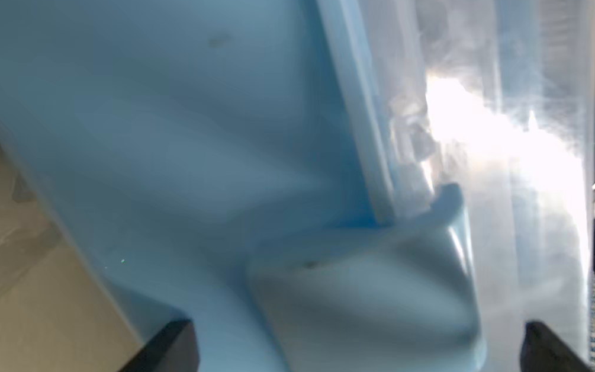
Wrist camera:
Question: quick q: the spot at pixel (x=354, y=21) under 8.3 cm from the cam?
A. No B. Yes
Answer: B.

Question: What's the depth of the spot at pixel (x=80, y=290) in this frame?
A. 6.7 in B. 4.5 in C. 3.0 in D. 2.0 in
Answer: A.

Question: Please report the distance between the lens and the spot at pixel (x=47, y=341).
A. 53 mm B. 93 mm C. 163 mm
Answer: C.

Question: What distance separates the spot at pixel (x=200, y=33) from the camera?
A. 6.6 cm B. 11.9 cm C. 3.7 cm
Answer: A.

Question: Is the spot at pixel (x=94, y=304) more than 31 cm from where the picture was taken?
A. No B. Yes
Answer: A.

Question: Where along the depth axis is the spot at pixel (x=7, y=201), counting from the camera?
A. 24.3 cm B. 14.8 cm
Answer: B.

